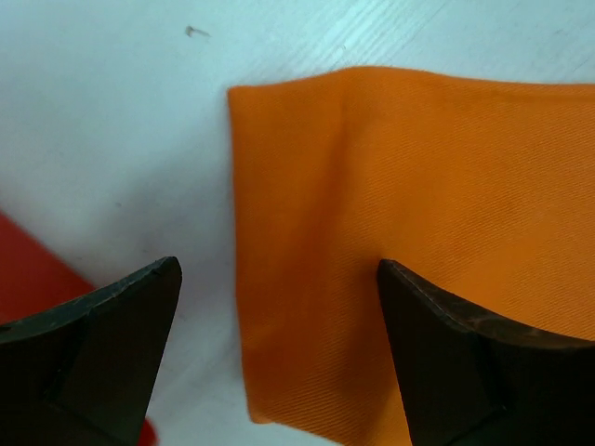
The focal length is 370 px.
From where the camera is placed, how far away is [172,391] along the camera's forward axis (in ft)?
0.703

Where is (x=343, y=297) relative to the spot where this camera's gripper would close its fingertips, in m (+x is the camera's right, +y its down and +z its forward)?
(0.028, 0.013, 0.005)

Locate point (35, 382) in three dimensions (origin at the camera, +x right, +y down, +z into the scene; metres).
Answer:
(-0.048, 0.030, 0.068)

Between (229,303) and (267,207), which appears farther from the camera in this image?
(229,303)

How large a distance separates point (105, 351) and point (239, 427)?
0.158m

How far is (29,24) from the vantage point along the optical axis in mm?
162

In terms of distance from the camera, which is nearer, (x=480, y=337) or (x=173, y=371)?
(x=480, y=337)

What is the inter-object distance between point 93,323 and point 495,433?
0.090m

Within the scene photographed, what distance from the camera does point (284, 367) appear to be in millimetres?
164

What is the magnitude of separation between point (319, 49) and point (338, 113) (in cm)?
3.4

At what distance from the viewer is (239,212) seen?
0.175 metres

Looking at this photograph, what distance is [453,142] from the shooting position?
0.159 meters

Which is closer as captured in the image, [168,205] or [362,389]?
[362,389]

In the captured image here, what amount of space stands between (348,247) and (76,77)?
0.147 meters

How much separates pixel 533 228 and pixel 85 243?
0.220 metres

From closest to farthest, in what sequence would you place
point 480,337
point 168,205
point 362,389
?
point 480,337
point 362,389
point 168,205

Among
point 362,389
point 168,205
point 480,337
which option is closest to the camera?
point 480,337

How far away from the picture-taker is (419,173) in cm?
15.6

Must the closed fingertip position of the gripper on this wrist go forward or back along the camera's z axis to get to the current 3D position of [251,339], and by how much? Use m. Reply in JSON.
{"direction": "forward", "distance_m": 0.026}

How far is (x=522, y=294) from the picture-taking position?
169mm

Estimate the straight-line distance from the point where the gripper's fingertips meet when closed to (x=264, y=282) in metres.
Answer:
0.027

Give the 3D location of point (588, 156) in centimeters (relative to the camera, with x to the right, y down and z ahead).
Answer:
(13.4, -3.2, 16.3)

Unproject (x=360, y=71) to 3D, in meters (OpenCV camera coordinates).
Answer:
(0.030, -0.068, 0.158)

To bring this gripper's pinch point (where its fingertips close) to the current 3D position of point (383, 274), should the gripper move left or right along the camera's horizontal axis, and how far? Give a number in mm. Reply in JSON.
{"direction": "right", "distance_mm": 41}

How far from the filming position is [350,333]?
0.154 metres

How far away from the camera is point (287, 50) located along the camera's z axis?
0.167 meters

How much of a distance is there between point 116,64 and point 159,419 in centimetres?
19.9
